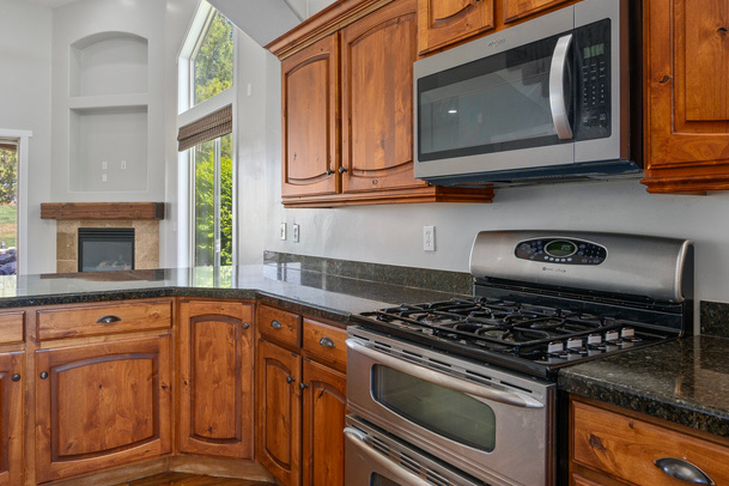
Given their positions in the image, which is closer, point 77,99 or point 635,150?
point 635,150

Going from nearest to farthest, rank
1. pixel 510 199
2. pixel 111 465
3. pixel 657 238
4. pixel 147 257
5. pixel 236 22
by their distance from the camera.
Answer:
pixel 657 238 → pixel 510 199 → pixel 111 465 → pixel 236 22 → pixel 147 257

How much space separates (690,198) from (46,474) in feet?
8.49

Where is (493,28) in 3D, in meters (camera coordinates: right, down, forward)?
(0.38, -0.65, 1.58)

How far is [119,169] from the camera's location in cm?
672

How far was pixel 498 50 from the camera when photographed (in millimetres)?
1546

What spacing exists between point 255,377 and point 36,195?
18.7ft

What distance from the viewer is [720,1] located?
3.83 feet

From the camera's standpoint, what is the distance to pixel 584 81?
1.34m

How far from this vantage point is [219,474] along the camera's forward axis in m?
2.57

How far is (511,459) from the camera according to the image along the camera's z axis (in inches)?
46.6

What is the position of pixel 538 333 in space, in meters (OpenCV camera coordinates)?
(0.43, 0.22, 1.35)

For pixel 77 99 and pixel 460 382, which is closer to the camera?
pixel 460 382

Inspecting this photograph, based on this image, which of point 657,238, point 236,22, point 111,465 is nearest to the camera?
point 657,238

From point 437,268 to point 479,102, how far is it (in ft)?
2.85

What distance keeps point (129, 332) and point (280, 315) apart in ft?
2.41

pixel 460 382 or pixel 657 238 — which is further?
pixel 657 238

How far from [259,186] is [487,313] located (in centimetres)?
256

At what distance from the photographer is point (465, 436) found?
4.31ft

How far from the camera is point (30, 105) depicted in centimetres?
657

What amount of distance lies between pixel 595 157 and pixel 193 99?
534cm

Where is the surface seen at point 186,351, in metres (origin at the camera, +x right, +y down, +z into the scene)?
(-0.84, 0.50, 2.48)

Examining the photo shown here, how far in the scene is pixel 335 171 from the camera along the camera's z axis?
2.41m
